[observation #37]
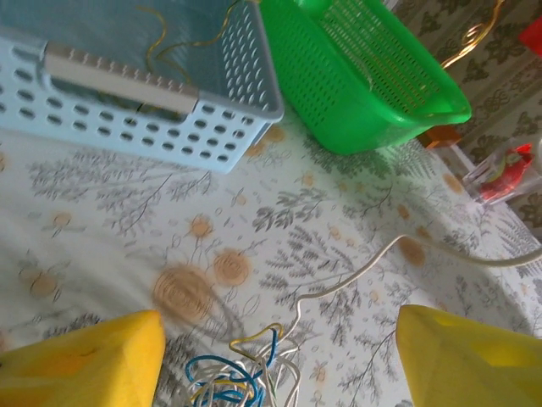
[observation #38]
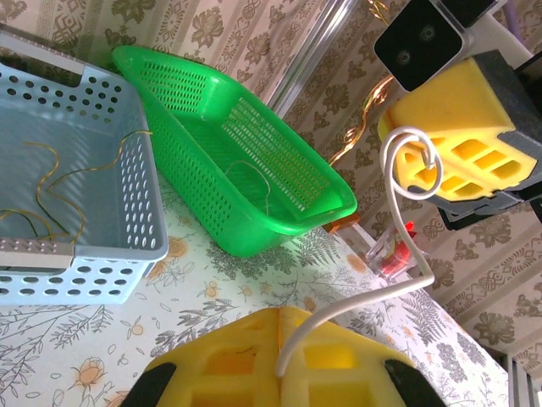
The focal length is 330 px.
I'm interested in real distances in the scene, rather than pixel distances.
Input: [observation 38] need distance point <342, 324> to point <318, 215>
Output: approx 151 millimetres
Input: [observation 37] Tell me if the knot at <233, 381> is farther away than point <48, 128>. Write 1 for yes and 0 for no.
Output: 0
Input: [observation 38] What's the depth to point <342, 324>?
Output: Roughly 434 millimetres from the viewpoint.
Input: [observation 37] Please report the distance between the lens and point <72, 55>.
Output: The camera is 168 millimetres from point <72, 55>.
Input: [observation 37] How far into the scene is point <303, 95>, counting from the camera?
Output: Estimated at 372 millimetres.
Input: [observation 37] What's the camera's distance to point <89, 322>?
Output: Around 181 millimetres.
